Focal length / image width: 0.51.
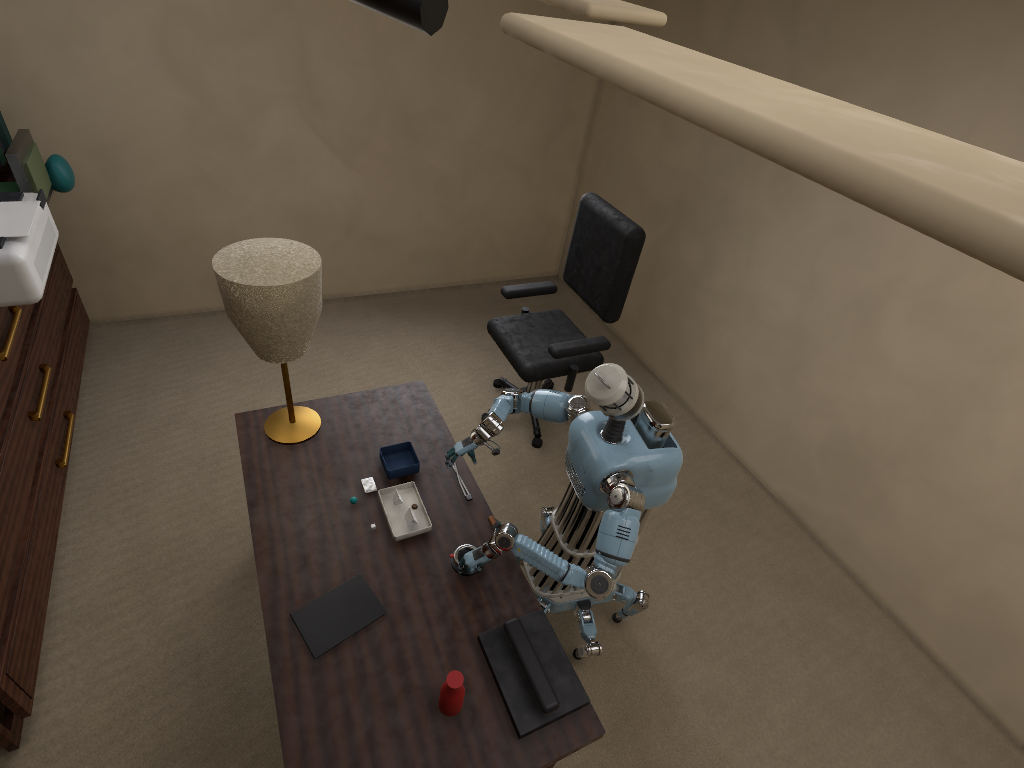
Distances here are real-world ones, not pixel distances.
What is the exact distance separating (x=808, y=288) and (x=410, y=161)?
276.5 centimetres

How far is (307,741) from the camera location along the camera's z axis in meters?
1.423

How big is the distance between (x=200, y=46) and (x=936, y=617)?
4867 mm

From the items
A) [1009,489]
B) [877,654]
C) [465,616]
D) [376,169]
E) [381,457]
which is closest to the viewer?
[465,616]

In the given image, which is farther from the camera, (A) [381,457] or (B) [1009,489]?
(B) [1009,489]

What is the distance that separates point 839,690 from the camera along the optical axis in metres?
2.498

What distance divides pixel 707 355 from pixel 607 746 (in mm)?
2419

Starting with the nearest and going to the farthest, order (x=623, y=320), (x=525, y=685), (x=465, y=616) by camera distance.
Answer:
(x=525, y=685)
(x=465, y=616)
(x=623, y=320)

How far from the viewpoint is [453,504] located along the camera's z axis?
2.073 meters

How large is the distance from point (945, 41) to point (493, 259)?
3.230 meters

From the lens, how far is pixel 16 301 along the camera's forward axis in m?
2.065

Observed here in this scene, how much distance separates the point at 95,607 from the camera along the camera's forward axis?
90.60 inches

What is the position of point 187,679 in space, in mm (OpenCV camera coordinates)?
(-1282, 1167, 2146)

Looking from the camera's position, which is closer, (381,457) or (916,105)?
(381,457)

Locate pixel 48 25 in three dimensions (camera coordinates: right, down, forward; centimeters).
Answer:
(-232.0, -179.5, 271.9)

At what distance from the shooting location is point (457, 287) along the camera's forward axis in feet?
15.661

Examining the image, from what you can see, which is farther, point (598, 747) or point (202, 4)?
point (202, 4)

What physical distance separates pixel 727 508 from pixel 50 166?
160.29 inches

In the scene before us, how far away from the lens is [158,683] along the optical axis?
212.1 cm

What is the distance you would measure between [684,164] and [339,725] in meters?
3.545

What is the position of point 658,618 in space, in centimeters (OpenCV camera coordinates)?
(71.2, 114.0, 264.1)

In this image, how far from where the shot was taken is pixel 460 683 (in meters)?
1.437

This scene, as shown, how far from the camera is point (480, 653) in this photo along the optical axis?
65.40 inches
